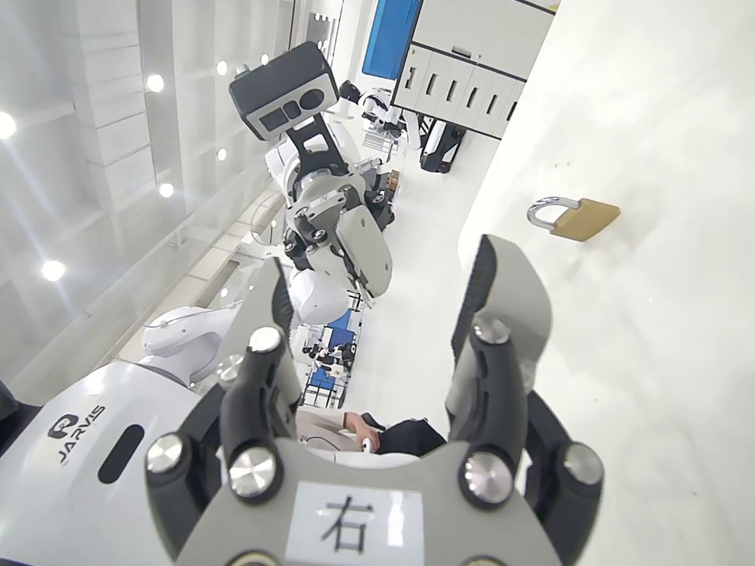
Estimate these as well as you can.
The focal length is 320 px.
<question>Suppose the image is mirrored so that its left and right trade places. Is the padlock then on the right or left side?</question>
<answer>left</answer>
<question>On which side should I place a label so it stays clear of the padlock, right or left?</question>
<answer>left</answer>
